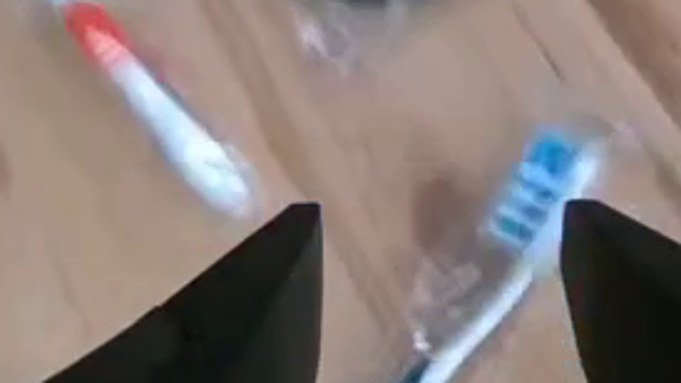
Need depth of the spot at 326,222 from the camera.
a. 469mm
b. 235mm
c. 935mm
b
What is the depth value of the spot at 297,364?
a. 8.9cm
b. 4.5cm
a
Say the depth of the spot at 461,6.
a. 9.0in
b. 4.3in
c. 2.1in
a
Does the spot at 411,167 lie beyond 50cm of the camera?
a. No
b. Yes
a
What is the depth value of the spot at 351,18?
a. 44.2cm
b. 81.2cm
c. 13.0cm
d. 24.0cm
d
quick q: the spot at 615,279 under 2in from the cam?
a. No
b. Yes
a
